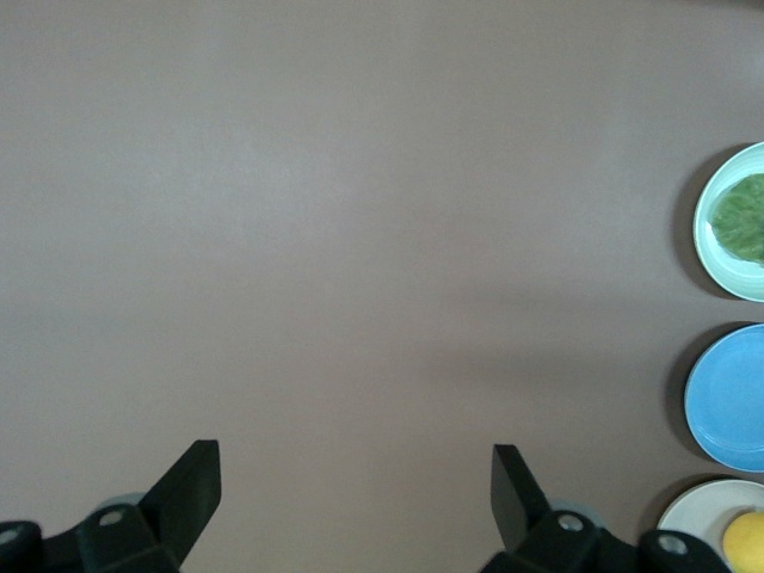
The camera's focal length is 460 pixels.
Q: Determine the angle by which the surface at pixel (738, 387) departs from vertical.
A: 89°
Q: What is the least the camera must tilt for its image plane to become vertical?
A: 84°
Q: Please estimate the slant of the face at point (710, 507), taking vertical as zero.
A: 89°
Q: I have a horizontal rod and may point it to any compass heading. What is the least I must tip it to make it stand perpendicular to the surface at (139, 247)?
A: 90°
